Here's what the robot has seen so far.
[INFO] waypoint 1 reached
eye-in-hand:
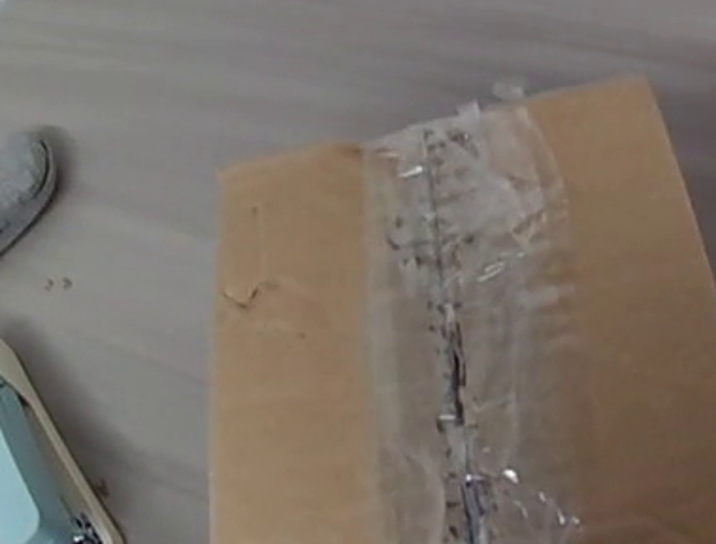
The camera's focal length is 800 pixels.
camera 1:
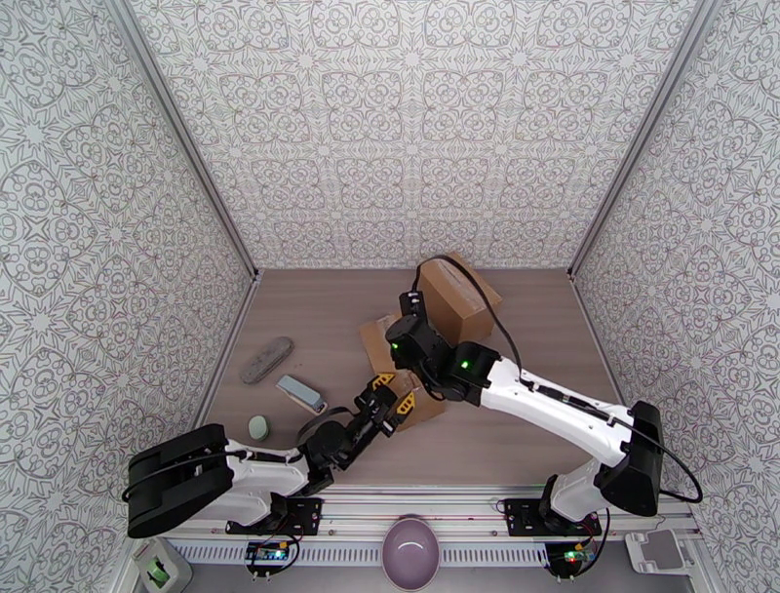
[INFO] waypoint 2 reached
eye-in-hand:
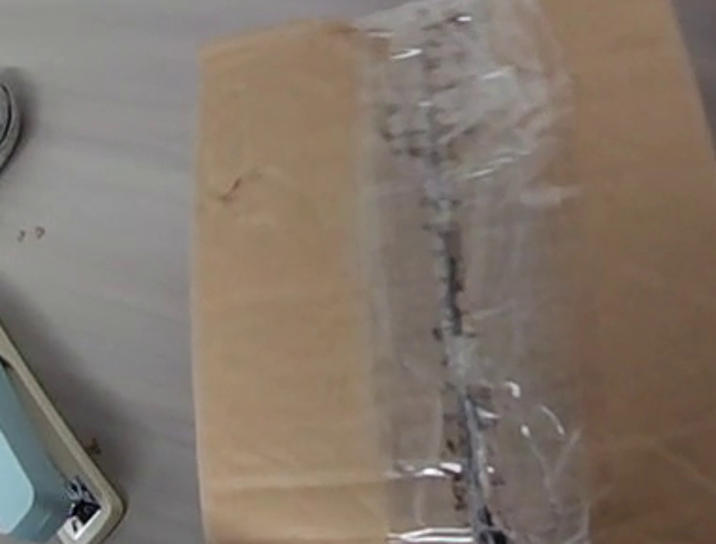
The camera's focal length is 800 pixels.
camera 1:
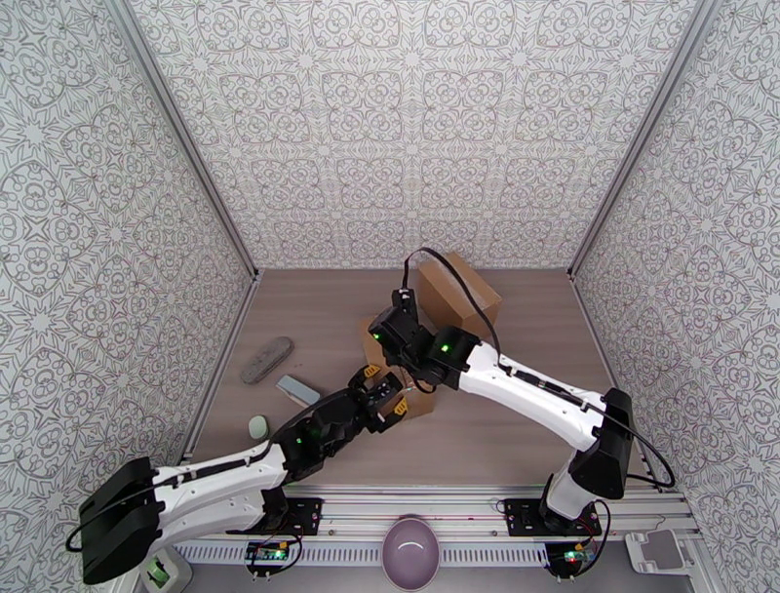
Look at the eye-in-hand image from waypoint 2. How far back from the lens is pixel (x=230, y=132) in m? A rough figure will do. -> 0.21 m
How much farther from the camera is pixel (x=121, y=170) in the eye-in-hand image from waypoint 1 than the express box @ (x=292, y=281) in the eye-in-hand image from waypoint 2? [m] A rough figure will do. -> 0.28 m
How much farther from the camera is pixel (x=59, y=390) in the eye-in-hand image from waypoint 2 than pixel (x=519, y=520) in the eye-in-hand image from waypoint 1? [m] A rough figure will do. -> 0.22 m
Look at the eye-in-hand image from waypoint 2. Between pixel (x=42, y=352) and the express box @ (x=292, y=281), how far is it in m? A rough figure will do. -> 0.26 m
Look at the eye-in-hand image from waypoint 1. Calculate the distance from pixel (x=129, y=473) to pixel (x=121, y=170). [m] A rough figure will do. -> 0.19 m
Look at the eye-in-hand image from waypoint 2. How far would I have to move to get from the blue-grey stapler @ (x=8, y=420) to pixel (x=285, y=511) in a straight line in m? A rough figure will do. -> 0.22 m
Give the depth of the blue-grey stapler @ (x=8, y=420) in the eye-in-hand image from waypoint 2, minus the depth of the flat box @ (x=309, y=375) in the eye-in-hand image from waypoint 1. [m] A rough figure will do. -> 0.13 m
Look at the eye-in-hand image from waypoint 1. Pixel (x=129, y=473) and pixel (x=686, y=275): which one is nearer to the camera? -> pixel (x=686, y=275)
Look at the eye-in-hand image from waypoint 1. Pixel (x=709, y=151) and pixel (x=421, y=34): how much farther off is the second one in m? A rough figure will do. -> 0.08 m
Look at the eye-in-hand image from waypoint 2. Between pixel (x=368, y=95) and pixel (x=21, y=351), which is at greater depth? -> pixel (x=21, y=351)
